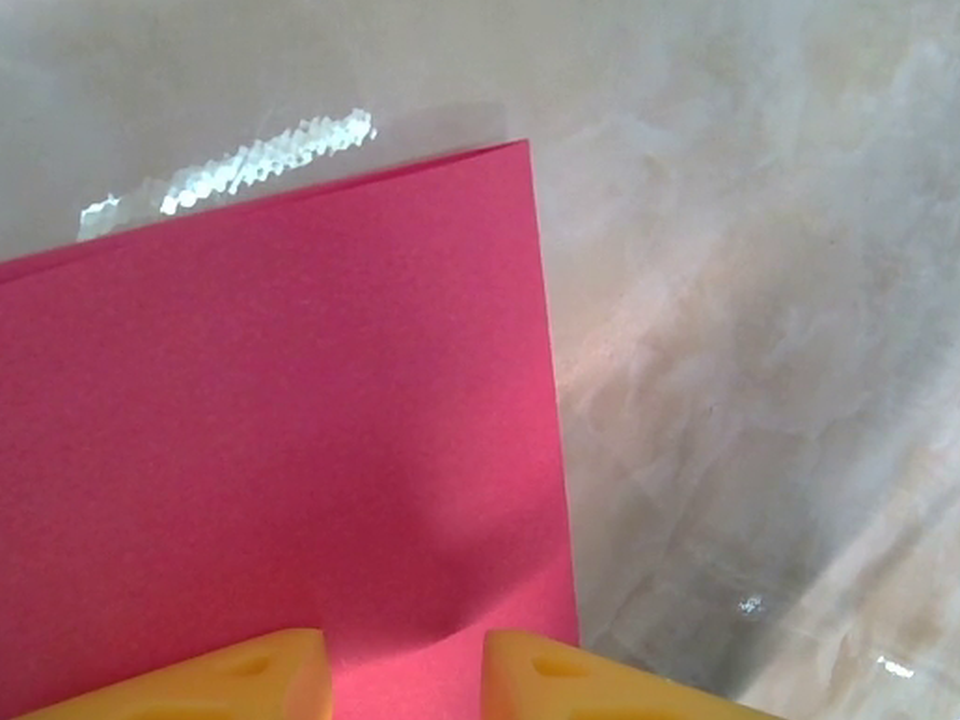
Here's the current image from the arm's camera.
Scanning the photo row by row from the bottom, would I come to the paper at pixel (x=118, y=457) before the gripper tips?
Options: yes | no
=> no
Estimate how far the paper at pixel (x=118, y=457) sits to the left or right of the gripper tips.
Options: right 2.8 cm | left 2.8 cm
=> left 2.8 cm
